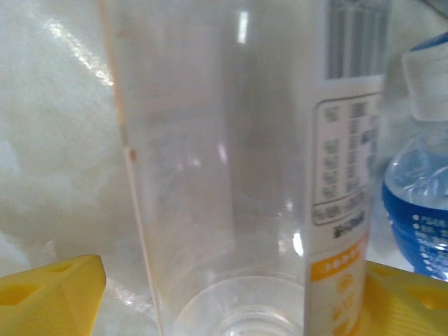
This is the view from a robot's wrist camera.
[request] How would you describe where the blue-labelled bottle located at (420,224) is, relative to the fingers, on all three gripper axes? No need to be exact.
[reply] The blue-labelled bottle located at (420,224) is 60 millimetres right, 21 millimetres up and 1 millimetre back.
